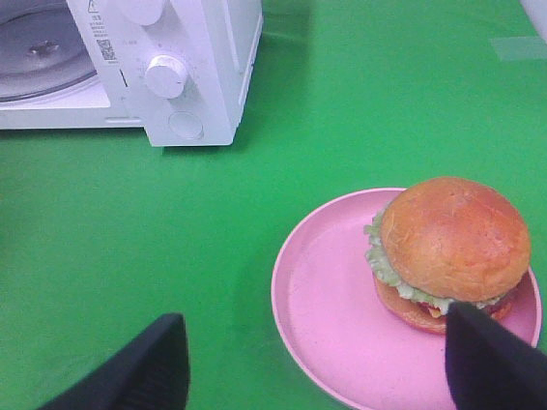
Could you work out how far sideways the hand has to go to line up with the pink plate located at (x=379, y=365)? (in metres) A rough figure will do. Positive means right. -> +0.06
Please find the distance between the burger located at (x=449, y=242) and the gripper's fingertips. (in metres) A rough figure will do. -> 0.23
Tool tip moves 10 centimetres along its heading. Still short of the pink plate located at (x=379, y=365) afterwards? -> yes
